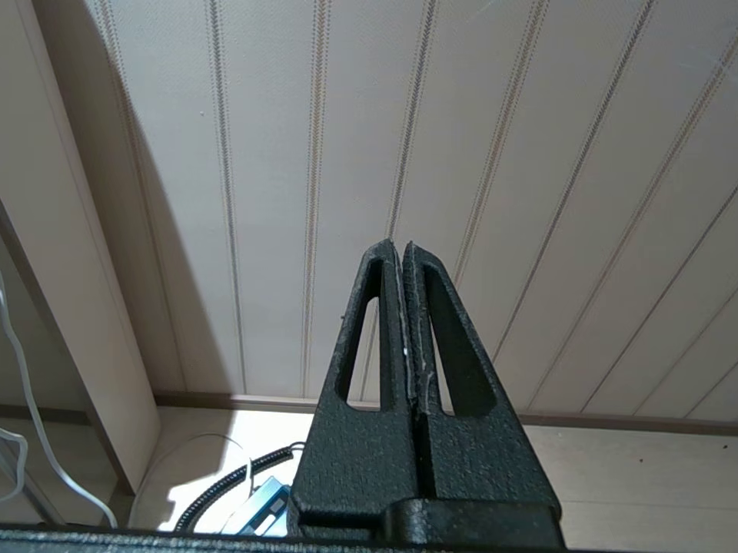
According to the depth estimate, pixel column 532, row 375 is 97.6 cm from the camera.
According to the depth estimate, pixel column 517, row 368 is 96.3 cm from the camera.
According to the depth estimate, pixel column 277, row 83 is 61.0 cm from the camera.
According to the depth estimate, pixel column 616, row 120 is 62.6 cm from the camera.
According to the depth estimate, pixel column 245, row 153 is 67.2 cm from the camera.
